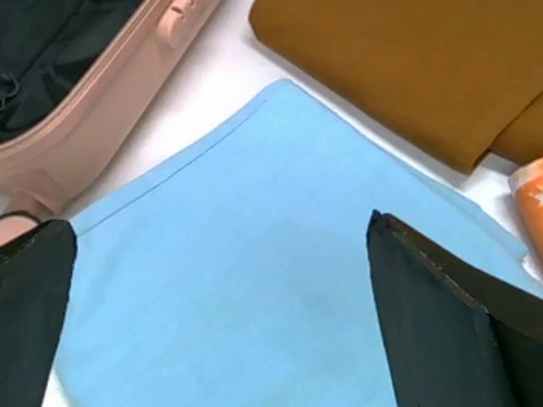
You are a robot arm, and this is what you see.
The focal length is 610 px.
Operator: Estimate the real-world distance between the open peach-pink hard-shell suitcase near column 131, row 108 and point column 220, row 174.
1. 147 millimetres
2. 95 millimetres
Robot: 2.
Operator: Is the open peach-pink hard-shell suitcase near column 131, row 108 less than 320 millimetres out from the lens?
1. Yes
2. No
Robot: 2.
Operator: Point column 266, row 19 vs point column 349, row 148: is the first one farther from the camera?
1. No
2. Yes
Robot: 2.
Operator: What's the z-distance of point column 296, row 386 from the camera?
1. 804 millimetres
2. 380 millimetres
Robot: 2.
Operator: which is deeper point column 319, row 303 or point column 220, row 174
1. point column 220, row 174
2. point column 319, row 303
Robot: 1.
